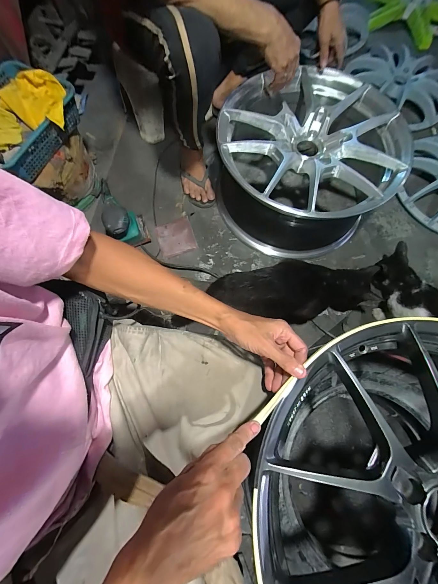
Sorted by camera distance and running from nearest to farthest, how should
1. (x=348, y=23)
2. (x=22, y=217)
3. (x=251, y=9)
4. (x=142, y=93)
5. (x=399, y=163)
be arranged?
(x=22, y=217)
(x=251, y=9)
(x=399, y=163)
(x=142, y=93)
(x=348, y=23)

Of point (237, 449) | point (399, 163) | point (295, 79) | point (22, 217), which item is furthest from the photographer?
point (295, 79)

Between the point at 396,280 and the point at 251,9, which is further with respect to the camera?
the point at 396,280

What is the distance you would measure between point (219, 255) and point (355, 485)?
0.650m

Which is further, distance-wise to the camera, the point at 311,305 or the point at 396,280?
the point at 396,280

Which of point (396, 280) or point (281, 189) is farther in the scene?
point (281, 189)

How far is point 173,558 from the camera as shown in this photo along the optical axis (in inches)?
8.64

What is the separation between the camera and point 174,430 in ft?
1.309

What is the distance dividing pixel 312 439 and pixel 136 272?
64.3 cm

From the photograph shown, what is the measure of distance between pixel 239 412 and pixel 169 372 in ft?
0.438

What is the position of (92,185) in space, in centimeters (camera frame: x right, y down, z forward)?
(-43.7, -36.5, 85.4)

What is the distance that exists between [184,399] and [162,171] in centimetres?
83.1

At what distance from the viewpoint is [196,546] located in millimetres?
224

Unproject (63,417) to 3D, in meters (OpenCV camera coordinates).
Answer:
(-0.178, 0.144, 0.284)

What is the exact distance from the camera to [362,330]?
1.238 feet

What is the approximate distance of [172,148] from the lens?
915mm

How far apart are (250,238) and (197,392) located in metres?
0.572

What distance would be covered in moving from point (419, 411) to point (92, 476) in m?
0.677

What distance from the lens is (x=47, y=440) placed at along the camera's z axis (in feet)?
0.839

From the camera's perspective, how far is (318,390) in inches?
22.43

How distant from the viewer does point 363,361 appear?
0.578 meters

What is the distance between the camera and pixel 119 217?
697mm

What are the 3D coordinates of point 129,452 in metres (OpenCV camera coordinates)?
(-0.131, 0.236, 0.364)
